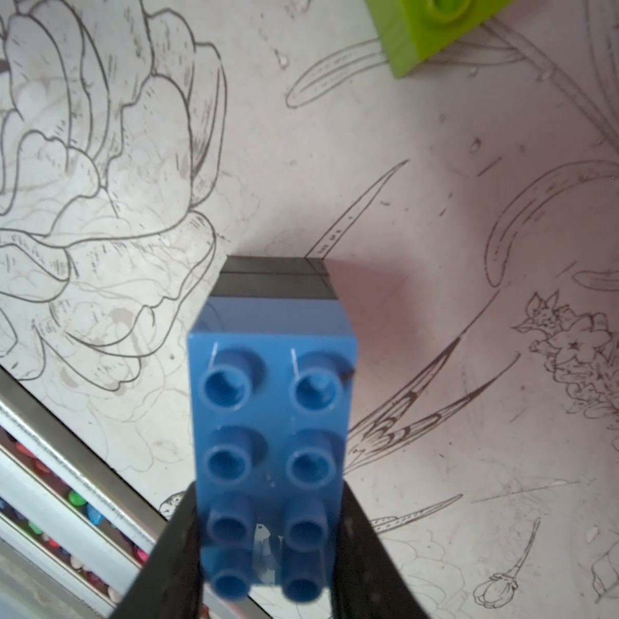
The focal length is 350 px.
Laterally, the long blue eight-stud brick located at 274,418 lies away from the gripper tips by 1 millimetre right.
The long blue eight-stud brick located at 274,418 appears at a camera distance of 65 millimetres.
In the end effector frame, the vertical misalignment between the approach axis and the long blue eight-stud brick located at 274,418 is 41 millimetres up.
